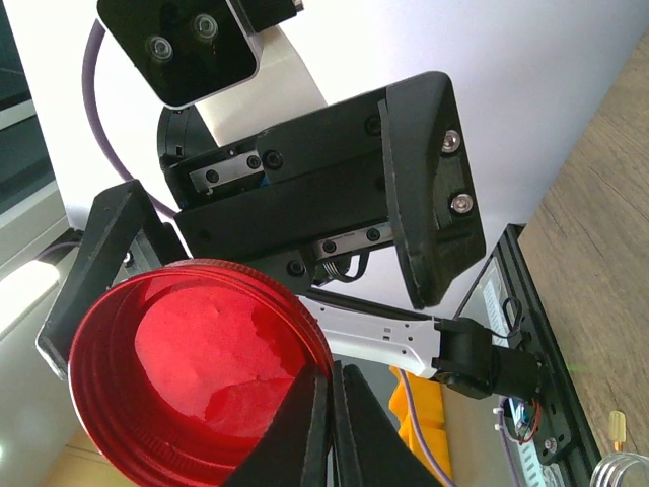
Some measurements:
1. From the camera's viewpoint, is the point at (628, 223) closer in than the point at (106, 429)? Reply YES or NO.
NO.
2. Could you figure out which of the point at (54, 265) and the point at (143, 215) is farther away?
The point at (54, 265).
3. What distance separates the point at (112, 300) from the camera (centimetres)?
About 9.8 centimeters.
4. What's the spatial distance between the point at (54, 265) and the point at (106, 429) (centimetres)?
About 93.0 centimeters.
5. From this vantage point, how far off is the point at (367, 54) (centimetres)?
About 59.7 centimeters.
